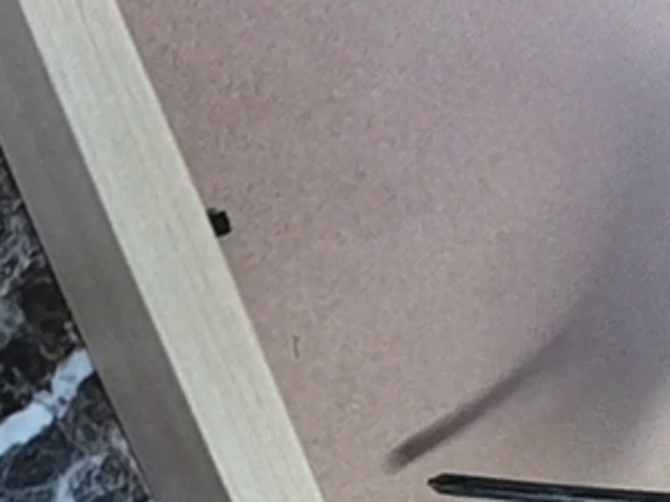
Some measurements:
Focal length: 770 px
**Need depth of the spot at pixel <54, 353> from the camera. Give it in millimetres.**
Its depth is about 128 mm.

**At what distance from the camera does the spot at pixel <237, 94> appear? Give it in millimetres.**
Somewhere near 146 mm.

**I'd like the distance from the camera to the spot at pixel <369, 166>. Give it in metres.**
It's 0.172 m away.

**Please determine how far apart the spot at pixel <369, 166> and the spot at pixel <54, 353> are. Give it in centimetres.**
That's roughly 8.1 cm.

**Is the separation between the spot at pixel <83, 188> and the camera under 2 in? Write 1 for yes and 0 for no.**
0

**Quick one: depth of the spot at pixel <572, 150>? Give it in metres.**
I'd say 0.254 m.

